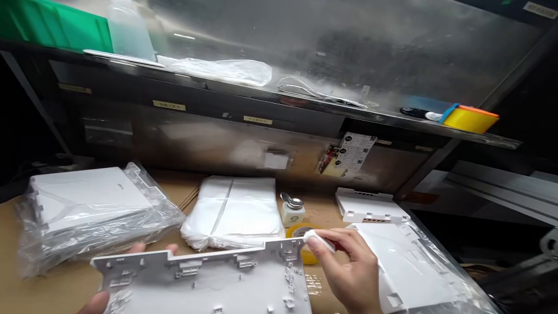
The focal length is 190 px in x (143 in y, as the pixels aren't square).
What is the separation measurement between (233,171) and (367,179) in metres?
0.48

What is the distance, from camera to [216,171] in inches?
26.48

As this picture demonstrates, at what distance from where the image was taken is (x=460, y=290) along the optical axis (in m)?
0.29

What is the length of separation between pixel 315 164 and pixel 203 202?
0.37 meters

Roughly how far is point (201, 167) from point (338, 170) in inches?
18.32

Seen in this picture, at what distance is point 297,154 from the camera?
2.040 feet

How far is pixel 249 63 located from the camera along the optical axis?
0.41 m

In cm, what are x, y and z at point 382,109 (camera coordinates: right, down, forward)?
(28.2, -16.6, 51.7)

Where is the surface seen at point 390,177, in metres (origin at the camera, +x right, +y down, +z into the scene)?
(0.419, 0.099, 0.666)

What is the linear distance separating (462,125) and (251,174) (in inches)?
23.34

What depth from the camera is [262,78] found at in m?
0.41

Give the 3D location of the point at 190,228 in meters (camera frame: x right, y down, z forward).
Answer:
(-0.189, 0.203, 0.401)

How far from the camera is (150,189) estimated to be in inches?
17.82

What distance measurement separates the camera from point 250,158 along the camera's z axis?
0.68 metres

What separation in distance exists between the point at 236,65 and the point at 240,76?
0.090ft

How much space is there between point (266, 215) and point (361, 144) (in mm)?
390

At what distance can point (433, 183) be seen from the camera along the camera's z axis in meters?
0.78

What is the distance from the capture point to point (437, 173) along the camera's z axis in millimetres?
763
